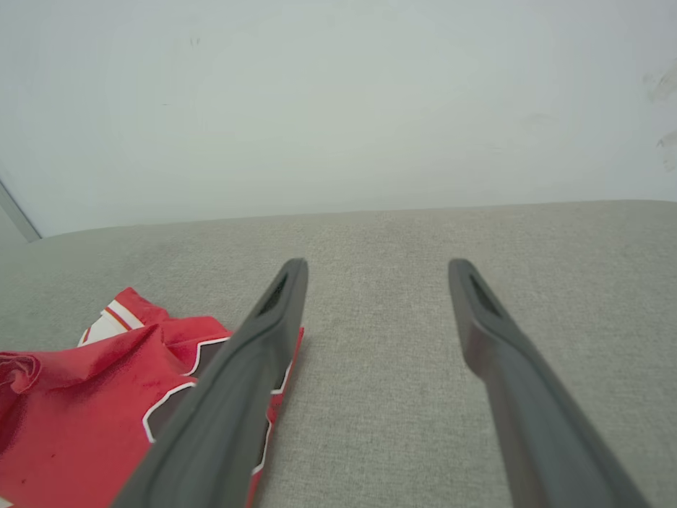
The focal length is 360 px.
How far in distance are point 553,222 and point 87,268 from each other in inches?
23.49

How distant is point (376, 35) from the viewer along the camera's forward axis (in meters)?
0.528

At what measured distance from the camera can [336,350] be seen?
282 mm

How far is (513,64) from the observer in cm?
49.8

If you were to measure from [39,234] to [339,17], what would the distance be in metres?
0.994

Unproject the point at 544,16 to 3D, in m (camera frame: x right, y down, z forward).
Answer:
(0.290, -0.338, 0.457)

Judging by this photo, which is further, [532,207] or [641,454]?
[532,207]

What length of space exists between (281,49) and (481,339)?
0.625 meters

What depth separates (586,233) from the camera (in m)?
0.351

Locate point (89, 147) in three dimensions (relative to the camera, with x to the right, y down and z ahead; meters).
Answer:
(-0.531, -0.228, 0.789)

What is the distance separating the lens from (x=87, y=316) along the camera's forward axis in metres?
0.392

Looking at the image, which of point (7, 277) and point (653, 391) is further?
point (7, 277)

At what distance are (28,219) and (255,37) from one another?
2.772ft

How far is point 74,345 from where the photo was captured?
0.357 m

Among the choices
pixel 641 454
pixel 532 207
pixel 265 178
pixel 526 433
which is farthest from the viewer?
pixel 265 178

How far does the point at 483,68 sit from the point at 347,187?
30.5 centimetres

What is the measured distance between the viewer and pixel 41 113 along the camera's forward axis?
30.34 inches

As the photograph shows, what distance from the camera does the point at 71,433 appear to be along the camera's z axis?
238 mm

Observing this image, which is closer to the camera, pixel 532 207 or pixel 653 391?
pixel 653 391

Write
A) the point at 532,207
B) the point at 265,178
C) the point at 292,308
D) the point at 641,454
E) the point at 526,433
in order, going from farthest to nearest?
the point at 265,178 → the point at 532,207 → the point at 641,454 → the point at 292,308 → the point at 526,433

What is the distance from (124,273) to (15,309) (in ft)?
0.408

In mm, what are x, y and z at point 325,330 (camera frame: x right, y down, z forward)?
(-10, 65, 302)

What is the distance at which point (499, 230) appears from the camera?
0.385 m
